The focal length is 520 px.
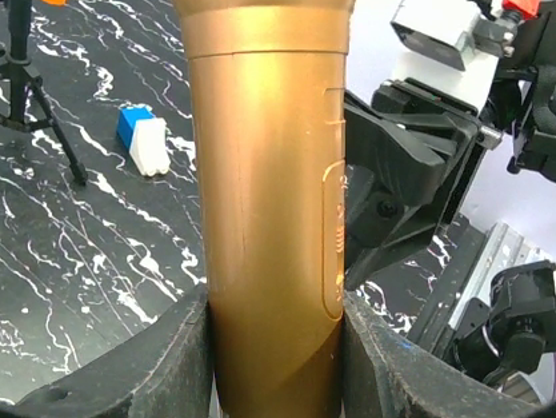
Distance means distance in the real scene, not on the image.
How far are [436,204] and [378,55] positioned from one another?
19.51 inches

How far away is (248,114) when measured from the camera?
0.105 meters

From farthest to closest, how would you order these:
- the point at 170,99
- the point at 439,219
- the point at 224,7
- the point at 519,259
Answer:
the point at 519,259 > the point at 170,99 > the point at 439,219 > the point at 224,7

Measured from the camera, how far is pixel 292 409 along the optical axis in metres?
0.121

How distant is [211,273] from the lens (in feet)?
0.397

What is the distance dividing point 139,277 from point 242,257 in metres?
0.416

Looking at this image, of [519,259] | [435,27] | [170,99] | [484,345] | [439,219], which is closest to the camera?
[435,27]

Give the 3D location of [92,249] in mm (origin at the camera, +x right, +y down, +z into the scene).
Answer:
(-180, 39, 506)

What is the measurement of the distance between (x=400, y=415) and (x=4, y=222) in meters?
0.502

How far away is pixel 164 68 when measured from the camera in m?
0.743

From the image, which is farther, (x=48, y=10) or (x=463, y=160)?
(x=48, y=10)

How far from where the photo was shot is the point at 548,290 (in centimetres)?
48.3

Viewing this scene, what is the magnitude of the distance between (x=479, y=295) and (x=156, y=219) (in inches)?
16.67

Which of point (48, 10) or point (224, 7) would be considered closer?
point (224, 7)

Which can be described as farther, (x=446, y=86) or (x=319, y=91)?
(x=446, y=86)

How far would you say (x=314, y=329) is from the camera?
0.385 ft

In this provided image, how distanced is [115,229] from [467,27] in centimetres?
38.8

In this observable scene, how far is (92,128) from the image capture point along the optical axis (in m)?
0.613

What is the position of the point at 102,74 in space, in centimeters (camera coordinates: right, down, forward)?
(-22.7, -17.3, 68.5)

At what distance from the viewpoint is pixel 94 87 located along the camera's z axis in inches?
26.04

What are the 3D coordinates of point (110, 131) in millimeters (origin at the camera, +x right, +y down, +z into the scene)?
(-197, -90, 621)

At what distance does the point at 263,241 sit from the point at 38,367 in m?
0.378

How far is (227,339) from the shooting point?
0.121m
